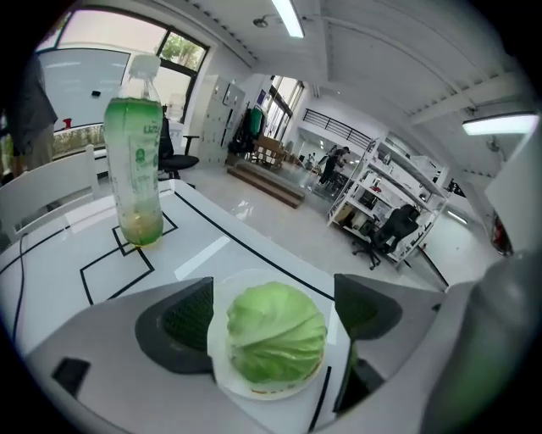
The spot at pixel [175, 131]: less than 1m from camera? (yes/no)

no

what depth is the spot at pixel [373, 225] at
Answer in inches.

77.6in

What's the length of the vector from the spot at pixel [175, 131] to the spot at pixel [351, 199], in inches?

129.8in

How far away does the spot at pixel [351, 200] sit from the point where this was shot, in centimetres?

216.7cm

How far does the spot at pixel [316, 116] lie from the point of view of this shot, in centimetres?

410.9cm

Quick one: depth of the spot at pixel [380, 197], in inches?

74.7in

